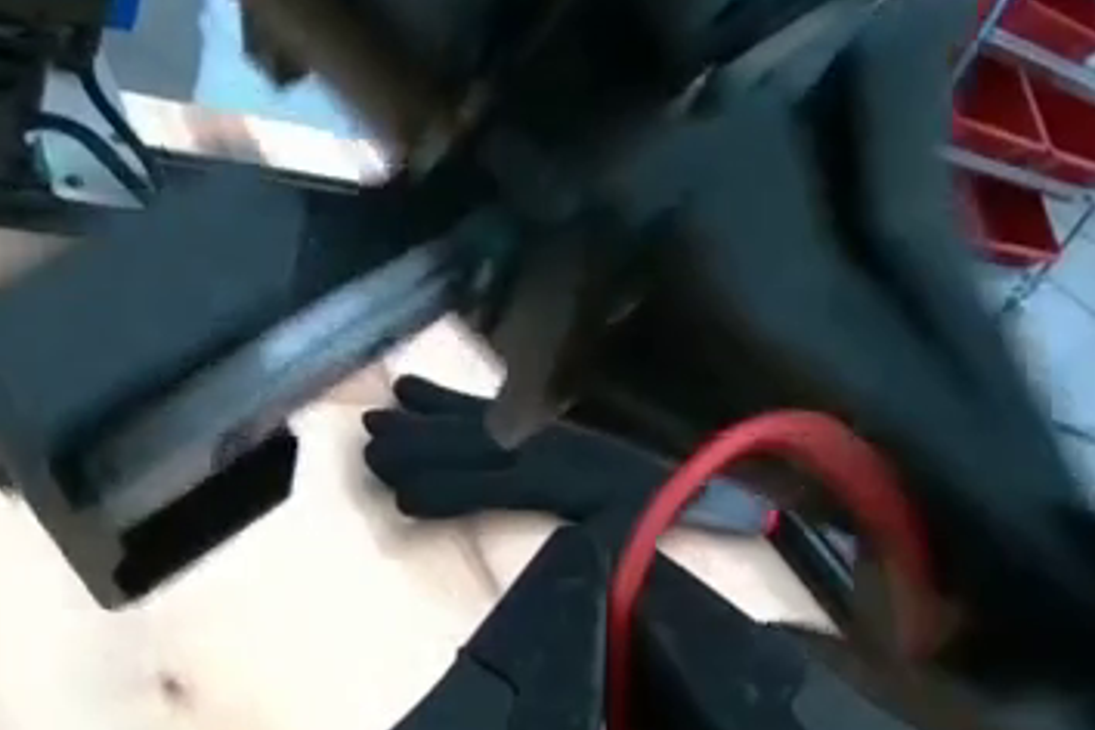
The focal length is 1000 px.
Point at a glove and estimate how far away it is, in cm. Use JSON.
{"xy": [573, 474], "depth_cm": 47.7}
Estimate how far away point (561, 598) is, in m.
0.086
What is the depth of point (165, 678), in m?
0.320
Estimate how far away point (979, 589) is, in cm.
12.3
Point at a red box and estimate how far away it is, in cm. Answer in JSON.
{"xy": [997, 131], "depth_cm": 287.6}
